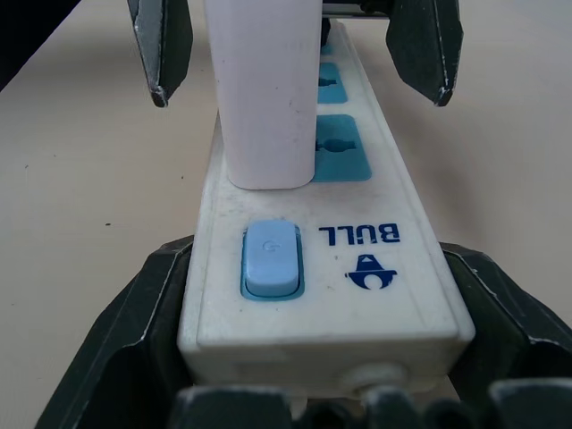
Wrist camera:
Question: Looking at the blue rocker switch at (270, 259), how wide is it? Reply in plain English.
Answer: The width of the blue rocker switch at (270, 259) is 1.1 centimeters.

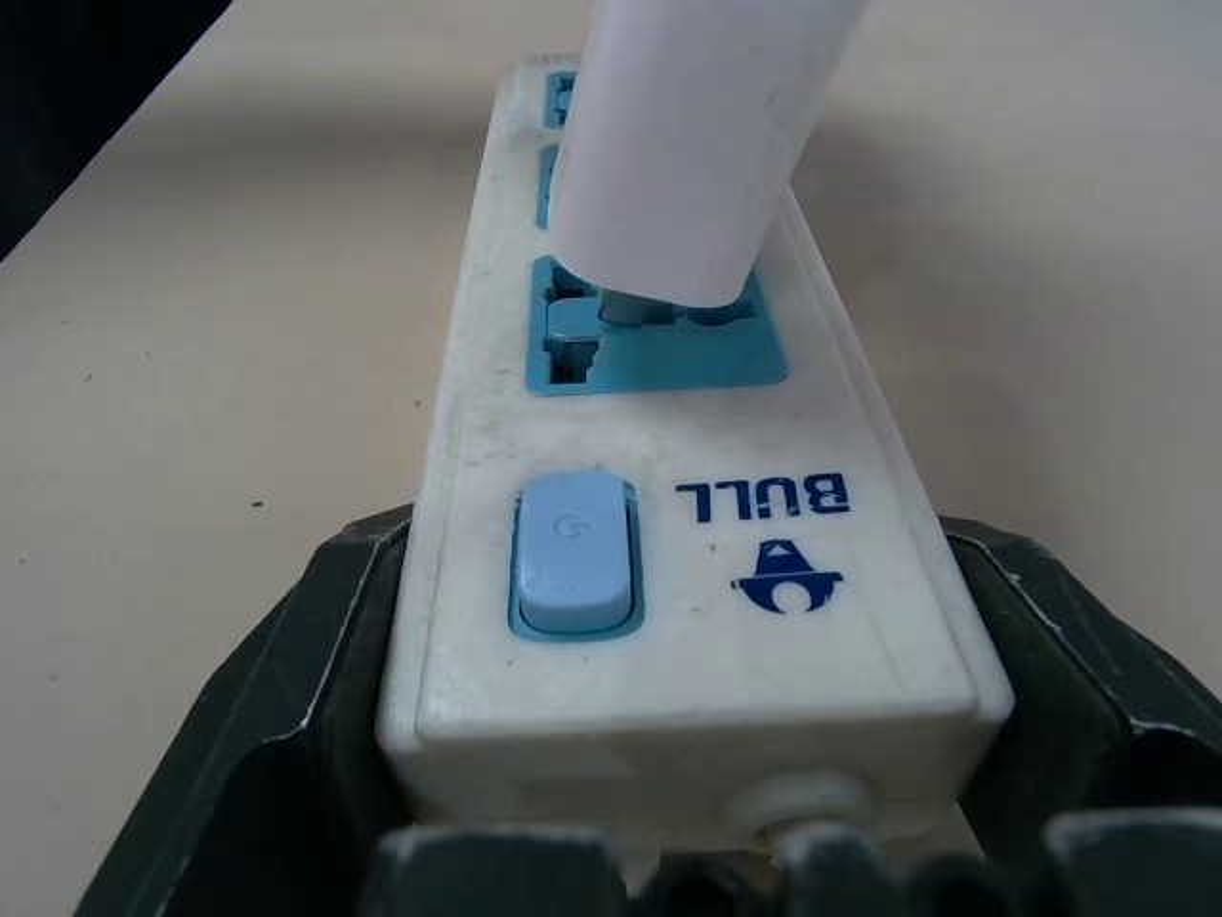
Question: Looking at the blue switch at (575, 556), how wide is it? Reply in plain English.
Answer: The width of the blue switch at (575, 556) is 1.2 centimeters.

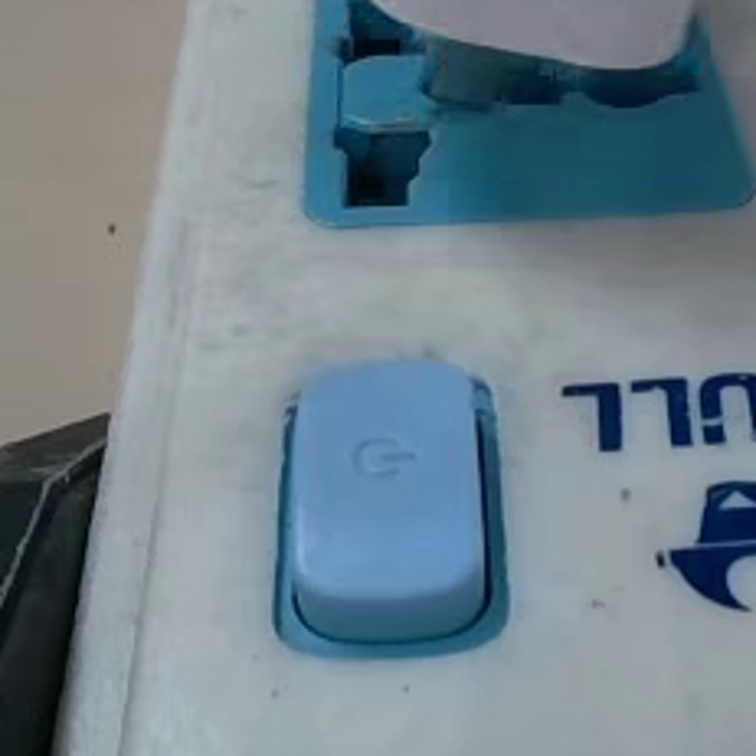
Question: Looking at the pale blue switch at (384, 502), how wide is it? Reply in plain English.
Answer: The width of the pale blue switch at (384, 502) is 1.0 centimeters.

